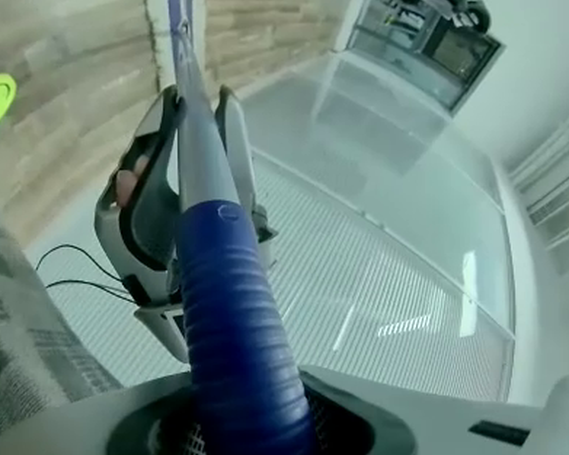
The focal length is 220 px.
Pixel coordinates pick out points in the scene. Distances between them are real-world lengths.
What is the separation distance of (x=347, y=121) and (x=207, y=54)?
106.8 centimetres

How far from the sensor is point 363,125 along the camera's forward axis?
5.452 ft

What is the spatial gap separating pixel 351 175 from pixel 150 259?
1.286 meters

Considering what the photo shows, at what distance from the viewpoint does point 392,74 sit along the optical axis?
117.13 inches

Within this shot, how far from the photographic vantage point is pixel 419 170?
1.540m

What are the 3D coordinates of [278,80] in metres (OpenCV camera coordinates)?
(-0.021, -1.288, 1.784)

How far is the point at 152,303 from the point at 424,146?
229.2 cm

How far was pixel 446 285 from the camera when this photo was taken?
104.1 centimetres

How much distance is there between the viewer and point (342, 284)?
88.4cm

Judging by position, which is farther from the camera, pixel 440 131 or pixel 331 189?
pixel 440 131

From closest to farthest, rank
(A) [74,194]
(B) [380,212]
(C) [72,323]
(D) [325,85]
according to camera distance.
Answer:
(C) [72,323] → (A) [74,194] → (B) [380,212] → (D) [325,85]

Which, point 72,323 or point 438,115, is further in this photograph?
point 438,115

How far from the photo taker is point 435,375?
30.18 inches

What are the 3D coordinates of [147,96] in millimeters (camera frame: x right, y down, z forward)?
(-646, -673, 899)

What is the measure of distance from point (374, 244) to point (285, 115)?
3.394ft

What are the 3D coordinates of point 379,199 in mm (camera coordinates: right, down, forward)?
(531, -161, 1223)

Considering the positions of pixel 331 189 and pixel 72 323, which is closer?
pixel 72 323

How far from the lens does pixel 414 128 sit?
76.93 inches

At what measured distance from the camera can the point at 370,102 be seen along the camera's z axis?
6.533 ft

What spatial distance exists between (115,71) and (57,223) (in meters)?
0.713

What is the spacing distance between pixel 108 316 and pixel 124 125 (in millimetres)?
876

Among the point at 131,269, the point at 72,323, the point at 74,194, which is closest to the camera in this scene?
the point at 131,269

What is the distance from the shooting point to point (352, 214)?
1.106 m
